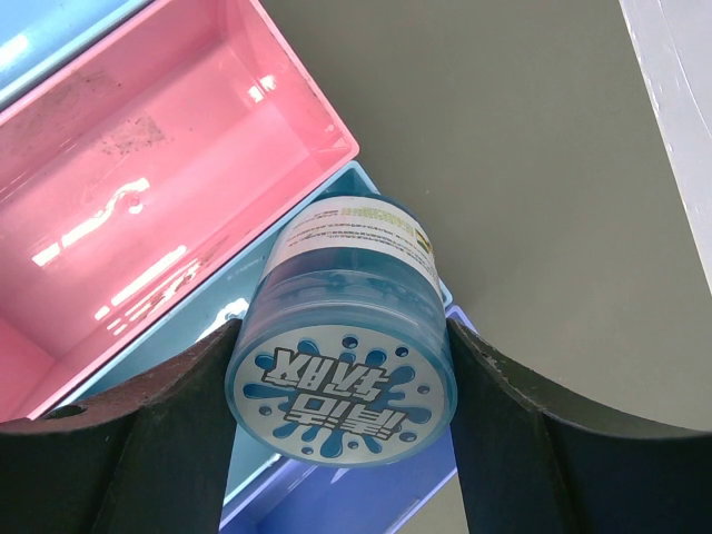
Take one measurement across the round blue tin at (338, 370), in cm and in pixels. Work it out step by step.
Physical size ≈ 8.8 cm
Edge pixels: (314, 200), (352, 466)
Size in the image = √((352 − 314)² + (466 − 200)²) = 269 px
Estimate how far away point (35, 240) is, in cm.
19.1
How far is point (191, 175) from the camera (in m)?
0.205
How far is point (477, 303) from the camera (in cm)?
27.7
